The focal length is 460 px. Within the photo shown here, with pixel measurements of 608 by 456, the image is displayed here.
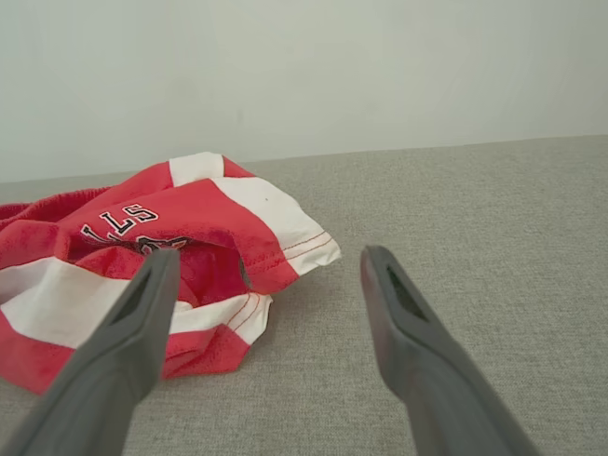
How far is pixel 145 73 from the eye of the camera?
2.075 ft

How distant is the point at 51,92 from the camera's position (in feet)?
2.145

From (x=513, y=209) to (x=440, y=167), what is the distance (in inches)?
3.71

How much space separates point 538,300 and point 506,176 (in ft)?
0.525

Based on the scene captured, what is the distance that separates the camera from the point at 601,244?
0.937ft

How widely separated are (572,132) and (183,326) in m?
0.613

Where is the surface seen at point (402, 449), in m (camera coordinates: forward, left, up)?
(0.188, -0.041, -0.093)

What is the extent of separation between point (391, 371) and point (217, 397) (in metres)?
0.152

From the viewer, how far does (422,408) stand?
0.248ft

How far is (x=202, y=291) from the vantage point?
235 millimetres

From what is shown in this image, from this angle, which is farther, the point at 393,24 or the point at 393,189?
the point at 393,24

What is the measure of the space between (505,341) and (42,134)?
2.320ft

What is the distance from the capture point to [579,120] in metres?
0.618

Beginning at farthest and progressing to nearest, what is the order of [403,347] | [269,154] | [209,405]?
[269,154] > [209,405] > [403,347]

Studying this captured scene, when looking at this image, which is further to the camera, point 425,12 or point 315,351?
point 425,12

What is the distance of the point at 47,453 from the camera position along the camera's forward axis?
6.0 cm

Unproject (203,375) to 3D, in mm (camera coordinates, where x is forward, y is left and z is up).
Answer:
(228, 51, -75)

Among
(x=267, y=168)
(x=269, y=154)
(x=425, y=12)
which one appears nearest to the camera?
(x=267, y=168)

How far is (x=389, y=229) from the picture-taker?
1.052 feet

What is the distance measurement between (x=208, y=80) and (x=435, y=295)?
0.488 metres

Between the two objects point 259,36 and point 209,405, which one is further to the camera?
point 259,36

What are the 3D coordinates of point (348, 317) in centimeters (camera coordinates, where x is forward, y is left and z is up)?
(25.1, -2.4, -5.0)

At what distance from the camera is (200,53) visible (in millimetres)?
614
